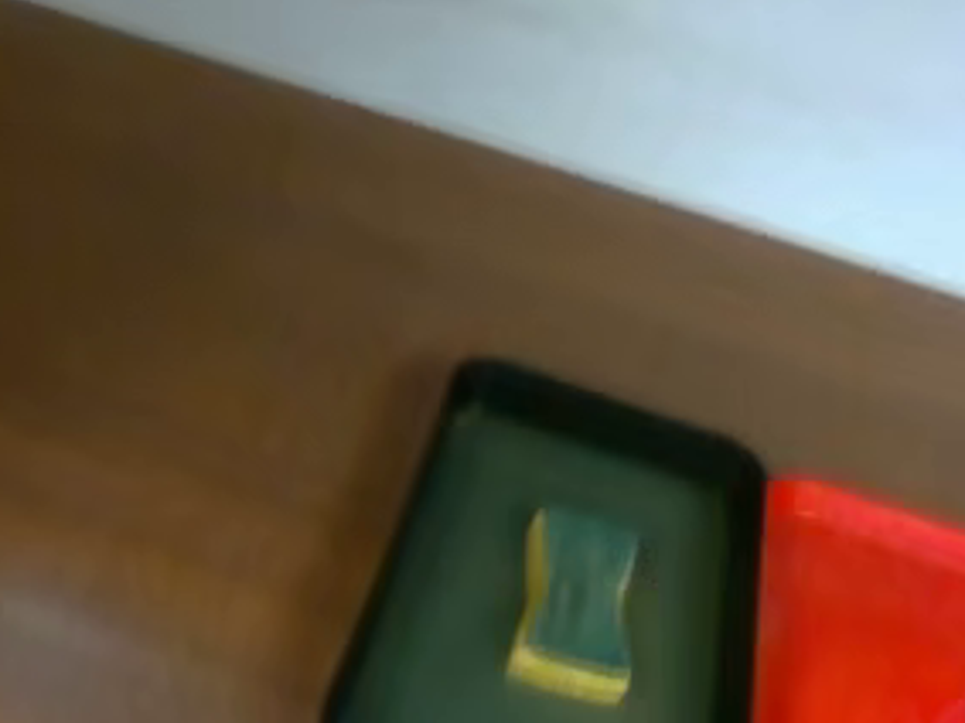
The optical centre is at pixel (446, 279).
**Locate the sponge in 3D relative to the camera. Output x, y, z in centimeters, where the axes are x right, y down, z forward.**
[7.0, 14.0, 57.0]

